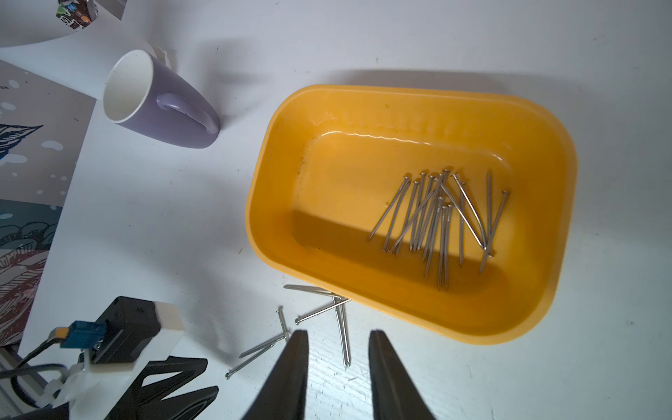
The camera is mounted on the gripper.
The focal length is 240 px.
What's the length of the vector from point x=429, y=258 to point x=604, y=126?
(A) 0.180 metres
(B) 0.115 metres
(A) 0.180 metres
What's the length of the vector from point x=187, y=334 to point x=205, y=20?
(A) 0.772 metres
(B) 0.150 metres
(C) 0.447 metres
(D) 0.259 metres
(C) 0.447 metres
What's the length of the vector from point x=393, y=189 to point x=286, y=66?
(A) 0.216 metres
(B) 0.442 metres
(A) 0.216 metres
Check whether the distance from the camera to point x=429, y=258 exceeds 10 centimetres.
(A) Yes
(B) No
(A) Yes
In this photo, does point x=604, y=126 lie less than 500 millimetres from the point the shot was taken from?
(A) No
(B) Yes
(B) Yes
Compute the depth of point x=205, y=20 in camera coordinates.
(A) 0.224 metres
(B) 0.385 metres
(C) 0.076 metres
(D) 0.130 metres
(B) 0.385 metres
